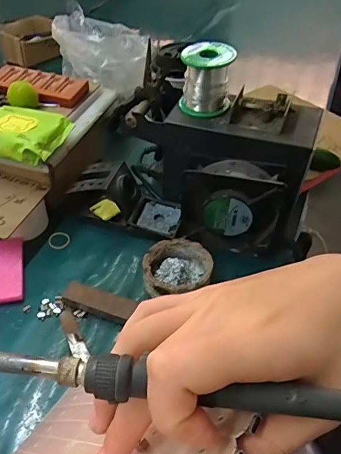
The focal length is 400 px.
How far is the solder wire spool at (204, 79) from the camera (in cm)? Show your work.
Opposite edges: (207, 41), (207, 118)
Physical size ~ 9.8 cm
Size in the image = 118 - 41 = 77 px
Depth = focal length * physical size / size in the image = 400 * 9.8 / 77 = 50.9 cm
